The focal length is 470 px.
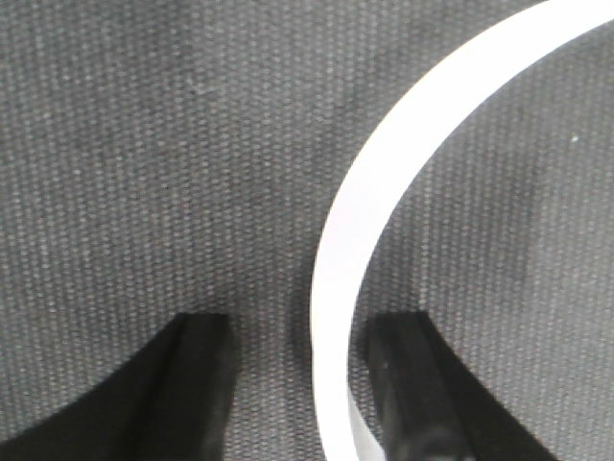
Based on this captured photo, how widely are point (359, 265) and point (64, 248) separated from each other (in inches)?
2.83

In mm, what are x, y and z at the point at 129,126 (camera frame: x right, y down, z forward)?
(-38, -19, 109)

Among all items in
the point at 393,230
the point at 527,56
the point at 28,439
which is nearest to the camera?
the point at 28,439

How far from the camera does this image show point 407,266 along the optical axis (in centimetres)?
11.5

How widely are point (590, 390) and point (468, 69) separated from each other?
3.44 inches

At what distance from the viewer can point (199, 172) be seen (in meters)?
0.110

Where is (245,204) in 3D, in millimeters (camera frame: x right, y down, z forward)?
(-12, -1, 112)

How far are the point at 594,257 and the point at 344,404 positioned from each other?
0.067 meters

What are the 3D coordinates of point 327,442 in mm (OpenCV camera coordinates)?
(7, 51, 105)

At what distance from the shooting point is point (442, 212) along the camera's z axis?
4.31 inches

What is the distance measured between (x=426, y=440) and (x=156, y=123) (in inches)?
3.28

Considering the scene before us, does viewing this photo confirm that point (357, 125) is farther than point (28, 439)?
Yes

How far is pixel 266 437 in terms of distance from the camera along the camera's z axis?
122 mm

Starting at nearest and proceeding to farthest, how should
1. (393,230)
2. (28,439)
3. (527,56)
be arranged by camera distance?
(28,439)
(527,56)
(393,230)

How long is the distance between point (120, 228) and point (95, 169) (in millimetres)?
15

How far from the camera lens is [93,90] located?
10.7 centimetres

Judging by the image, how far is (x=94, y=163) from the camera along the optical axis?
0.111 metres

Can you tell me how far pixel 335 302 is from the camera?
97 mm

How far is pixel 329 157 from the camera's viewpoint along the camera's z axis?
0.108m

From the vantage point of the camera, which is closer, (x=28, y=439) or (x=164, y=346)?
(x=28, y=439)

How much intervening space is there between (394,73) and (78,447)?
0.089 metres

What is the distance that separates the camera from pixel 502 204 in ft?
0.358

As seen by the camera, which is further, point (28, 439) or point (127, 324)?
point (127, 324)
